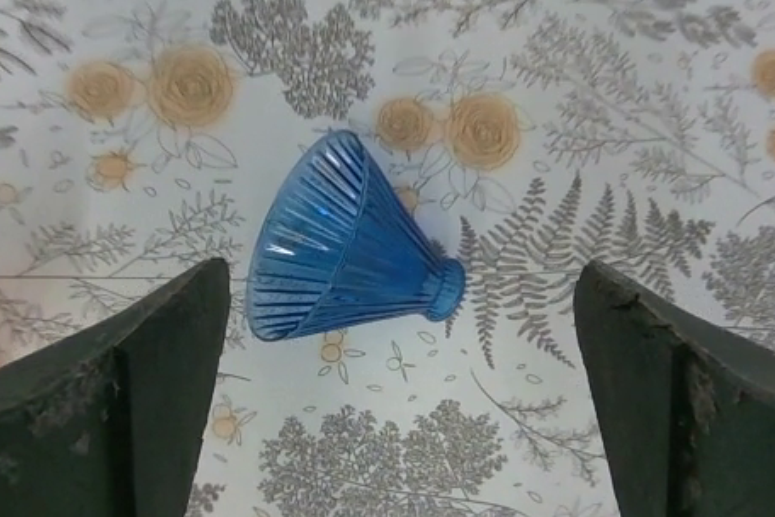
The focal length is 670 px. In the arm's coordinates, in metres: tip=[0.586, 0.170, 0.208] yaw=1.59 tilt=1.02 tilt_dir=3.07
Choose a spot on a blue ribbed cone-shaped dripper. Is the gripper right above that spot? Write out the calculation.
Blue ribbed cone-shaped dripper: at (342, 257)
Spot straight below the gripper: (353, 281)
Error right in the picture ≈ -0.006 m
Error up in the picture ≈ 0.009 m
Picture right, in the arm's axes = (cos(yaw), sin(yaw)) = (cos(1.59), sin(1.59)) = (-0.019, 1.000)
Picture up, in the arm's axes = (-sin(yaw), cos(yaw)) = (-1.000, -0.019)
Move = error right × picture right + error up × picture up = -0.006 × (-0.019, 1.000) + 0.009 × (-1.000, -0.019) = (-0.009, -0.006) m
Goal = tip + move = (0.586, 0.170) + (-0.009, -0.006) = (0.577, 0.164) m
Distance to move = √((-0.009)² + (-0.006)²) = 0.011 m
Lined up (within 0.02 m)? 0.011 < 0.02, so yes
